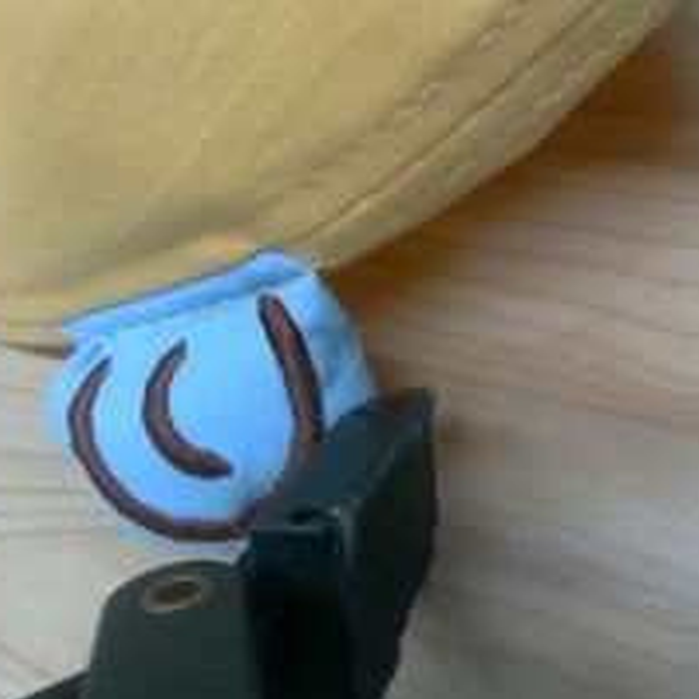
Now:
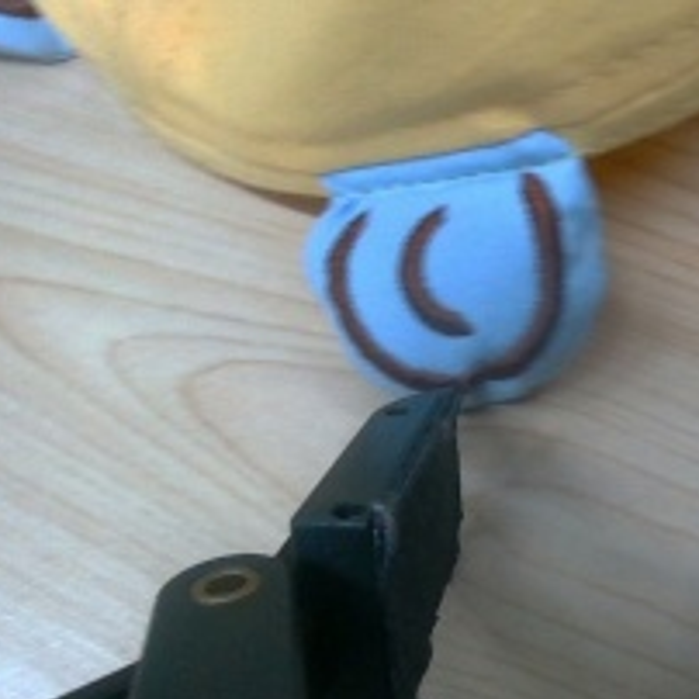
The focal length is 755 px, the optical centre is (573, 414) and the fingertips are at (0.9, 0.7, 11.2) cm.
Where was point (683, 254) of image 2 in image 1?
[481, 352]
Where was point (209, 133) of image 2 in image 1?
out of view
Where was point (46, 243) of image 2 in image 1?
out of view
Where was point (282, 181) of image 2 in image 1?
[26, 334]
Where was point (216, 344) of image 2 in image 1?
out of view
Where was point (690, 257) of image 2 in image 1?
[489, 354]
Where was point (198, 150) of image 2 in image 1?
out of view
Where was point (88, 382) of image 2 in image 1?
out of view
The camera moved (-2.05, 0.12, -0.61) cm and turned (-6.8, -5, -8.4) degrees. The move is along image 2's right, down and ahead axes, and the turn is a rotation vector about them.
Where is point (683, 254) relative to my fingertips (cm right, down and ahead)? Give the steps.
Match in image 1: (481, 352)
Lens distortion: small
Corrected for the turn = (481, 352) rotated by (6.8, 5, 8.4) degrees = (563, 253)
Parallax in x = 563 - 683 = -120 px
Pixels from centre = 563 - 573 = -10 px
Depth = (focal length * move right - pixels from centre * move ahead) / parallax = (755 * (-2.05) - (-10) * (-0.61)) / (-120) = (-1547.75 - 6.1) / (-120) = -1553.85 / (-120) = 12.9 cm
Right of the camera = (x - centre x) * depth / focal length = (683 - 573) * 12.9 / 755 = 1.9 cm
Down from the camera = (y - centre y) * depth / focal length = (254 - 414) * 12.9 / 755 = -2.7 cm
From the fingertips = (right, down, depth) - fingertips = (1.9, -2.7, 12.9) - (0.9, 0.7, 11.2) = (1.0, -3.4, 1.7) cm
Would closing now pinch that exact spot? no
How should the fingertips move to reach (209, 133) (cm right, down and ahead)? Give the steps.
Match in image 1: out of view, so can't triangulate
Depth by eye ≈ 11.8 cm
Right of the camera = (x - centre x) * depth / focal length = (209 - 573) * 11.8 / 755 = -5.7 cm
Down from the camera = (y - centre y) * depth / focal length = (133 - 414) * 11.8 / 755 = -4.4 cm
From the fingertips = (right, down, depth) - fingertips = (-5.7, -4.4, 11.8) - (0.9, 0.7, 11.2) = (-6.6, -5.1, 0.6) cm
Would closing now pinch that exact spot? no
